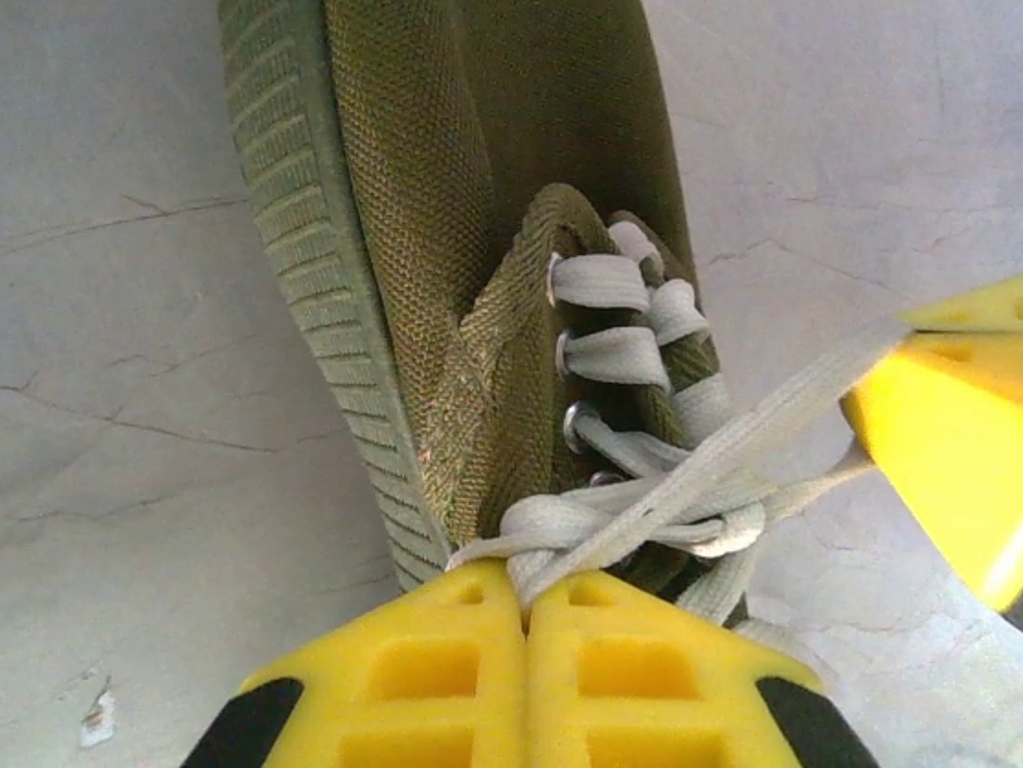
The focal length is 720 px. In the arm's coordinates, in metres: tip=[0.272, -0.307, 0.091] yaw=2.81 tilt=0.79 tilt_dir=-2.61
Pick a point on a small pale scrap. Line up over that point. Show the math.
Small pale scrap: at (98, 726)
Spot straight below the gripper: (343, 529)
Offset right in the image ~ -0.043 m
Offset up in the image ~ -0.031 m
Image right, in the arm's axes = (cos(yaw), sin(yaw)) = (cos(2.81), sin(2.81)) = (-0.946, 0.326)
Image up, in the arm's axes = (-sin(yaw), cos(yaw)) = (-0.326, -0.946)
Move = offset right * image right + offset up * image up = -0.043 * (-0.946, 0.326) + (-0.031) * (-0.326, -0.946) = (0.051, 0.015) m
Target = tip + move = (0.272, -0.307) + (0.051, 0.015) = (0.323, -0.292) m
Length of the move = sqrt(0.051**2 + 0.015**2) = 0.053 m
Lined up to begin with (within 0.02 m)? 0.053 >= 0.02, so no
